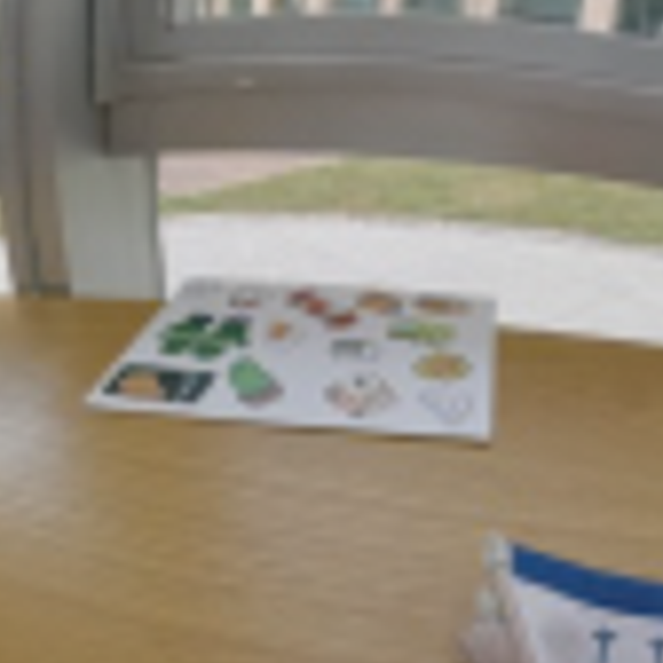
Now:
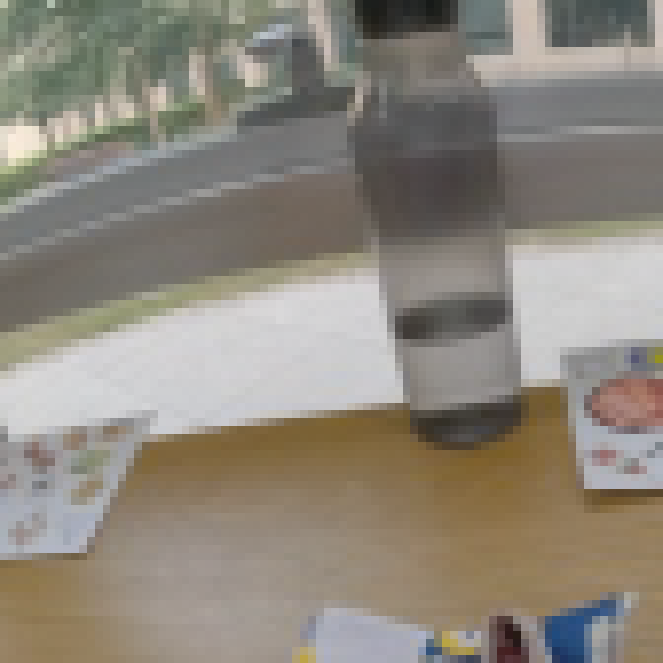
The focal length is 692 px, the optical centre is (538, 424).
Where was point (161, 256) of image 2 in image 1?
[555, 133]
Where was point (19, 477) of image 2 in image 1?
[299, 329]
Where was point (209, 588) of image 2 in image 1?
out of view
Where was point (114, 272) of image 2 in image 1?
[484, 130]
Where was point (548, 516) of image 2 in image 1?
out of view
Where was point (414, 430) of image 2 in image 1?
out of view
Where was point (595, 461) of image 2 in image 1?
out of view
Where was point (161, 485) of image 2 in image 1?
[559, 382]
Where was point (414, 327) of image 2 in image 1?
out of view
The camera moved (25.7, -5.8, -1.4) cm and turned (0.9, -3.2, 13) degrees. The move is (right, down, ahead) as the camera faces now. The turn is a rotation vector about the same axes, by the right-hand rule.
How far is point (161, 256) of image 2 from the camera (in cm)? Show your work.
Match in image 1: (555, 133)
Lens distortion: too large to triangulate
Depth ≈ 42.3 cm
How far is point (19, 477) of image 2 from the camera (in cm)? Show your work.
Match in image 1: (299, 329)
Lens distortion: too large to triangulate
Depth ≈ 39.8 cm
